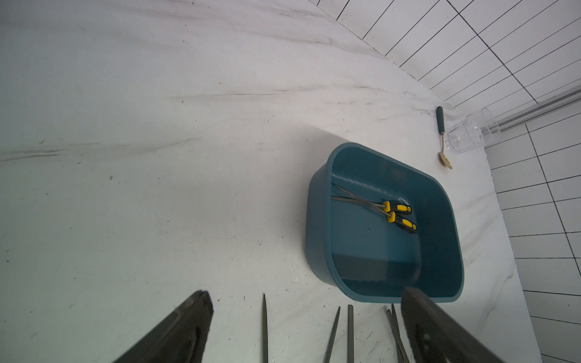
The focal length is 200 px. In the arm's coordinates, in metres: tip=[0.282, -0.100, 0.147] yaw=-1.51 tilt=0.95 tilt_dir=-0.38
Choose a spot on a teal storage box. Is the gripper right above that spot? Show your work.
Teal storage box: at (364, 256)
Where the gripper would land: (229, 279)
Offset right in the picture ≈ 0.183 m
Offset up in the picture ≈ 0.022 m
Picture right, in the arm's axes = (cos(yaw), sin(yaw)) = (cos(-1.51), sin(-1.51)) = (0.061, -0.998)
Picture up, in the arm's axes = (-sin(yaw), cos(yaw)) = (0.998, 0.061)
Move = offset right · picture right + offset up · picture up = 0.183 · (0.061, -0.998) + 0.022 · (0.998, 0.061) = (0.033, -0.181) m
Goal = tip + move = (0.282, -0.100) + (0.033, -0.181) = (0.315, -0.281) m
Length of the move = √(0.033² + (-0.181)²) = 0.184 m
Lined up (within 0.02 m)? 0.184 ≥ 0.02, so no
